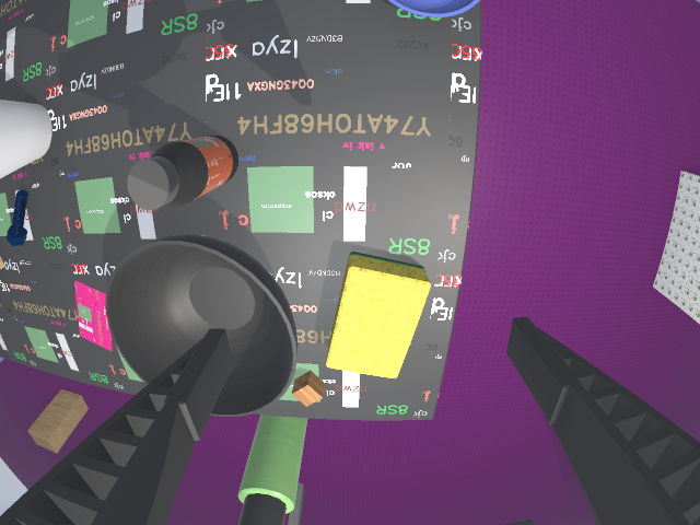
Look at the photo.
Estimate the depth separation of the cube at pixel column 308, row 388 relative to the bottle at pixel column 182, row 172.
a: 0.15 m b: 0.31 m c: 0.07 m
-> a
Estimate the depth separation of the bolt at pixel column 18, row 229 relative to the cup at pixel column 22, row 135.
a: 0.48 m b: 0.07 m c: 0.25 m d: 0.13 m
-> b
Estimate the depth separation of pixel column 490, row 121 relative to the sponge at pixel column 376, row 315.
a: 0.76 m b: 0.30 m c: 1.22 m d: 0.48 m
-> a
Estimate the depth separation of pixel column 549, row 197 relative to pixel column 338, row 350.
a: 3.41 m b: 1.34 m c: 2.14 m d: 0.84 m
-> d
